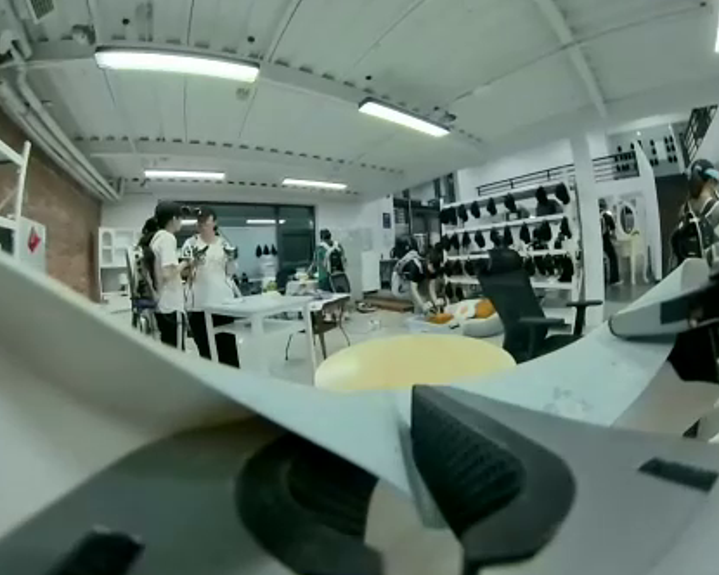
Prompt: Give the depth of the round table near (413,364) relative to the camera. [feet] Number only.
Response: 2.6

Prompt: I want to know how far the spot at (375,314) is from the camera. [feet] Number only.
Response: 16.3

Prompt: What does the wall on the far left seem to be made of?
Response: It seems to be made of reddish-brown brick.

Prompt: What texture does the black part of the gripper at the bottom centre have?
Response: It has a ridged, grid-like texture on its surface.

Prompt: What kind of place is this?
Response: A large indoor workspace or studio

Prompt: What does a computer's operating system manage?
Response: Its hardware and software resources

